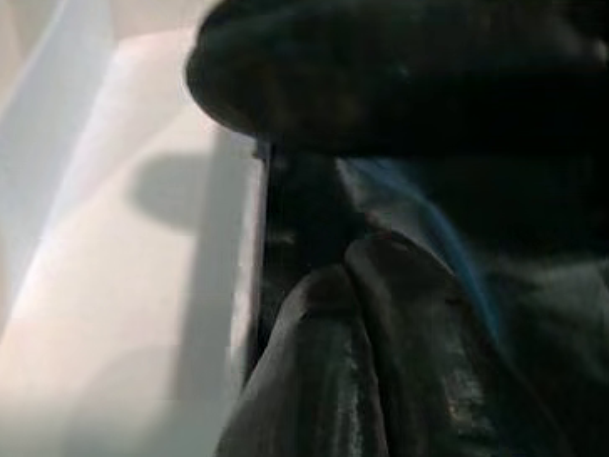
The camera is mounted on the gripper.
sensor-to-spot at pixel (599,41) distance = 101 mm
greater camera distance (the spot at pixel (362,243), the spot at pixel (82,400)) = The spot at pixel (82,400)
the spot at pixel (148,335) z-depth = 126 mm
depth reading for the spot at pixel (328,342) = 68 mm
depth to the spot at pixel (240,64) = 109 mm
distance from camera to the spot at pixel (350,272) = 83 mm
